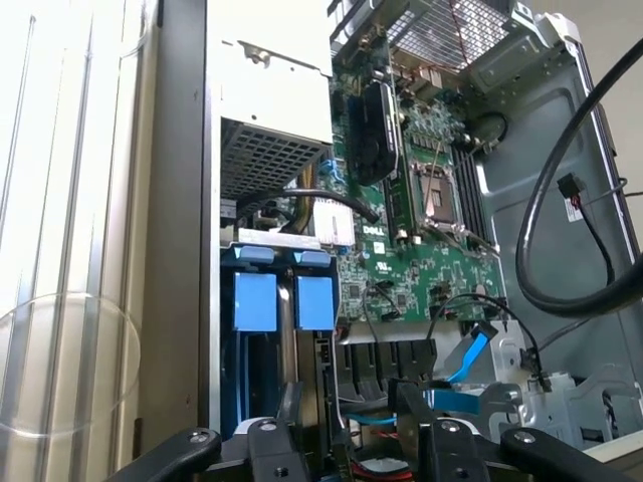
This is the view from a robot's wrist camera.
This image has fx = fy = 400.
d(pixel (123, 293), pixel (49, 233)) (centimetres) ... 6.7
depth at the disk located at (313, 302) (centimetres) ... 19.5
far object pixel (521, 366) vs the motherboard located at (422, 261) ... motherboard located at (422, 261)
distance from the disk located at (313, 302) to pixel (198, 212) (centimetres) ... 7.0
